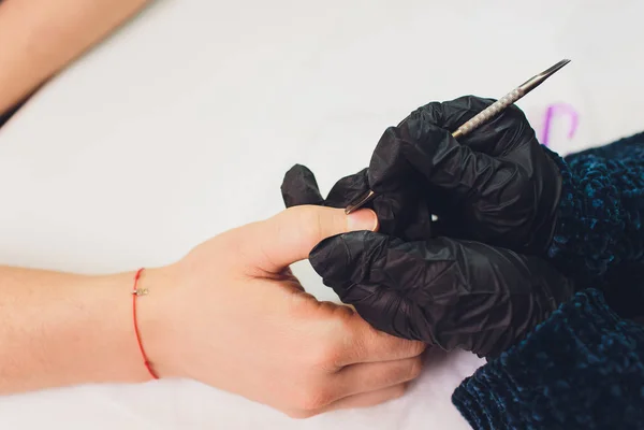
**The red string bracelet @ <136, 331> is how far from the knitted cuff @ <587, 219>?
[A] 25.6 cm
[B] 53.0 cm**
A

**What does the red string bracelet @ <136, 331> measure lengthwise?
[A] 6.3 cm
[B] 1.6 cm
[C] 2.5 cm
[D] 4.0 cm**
A

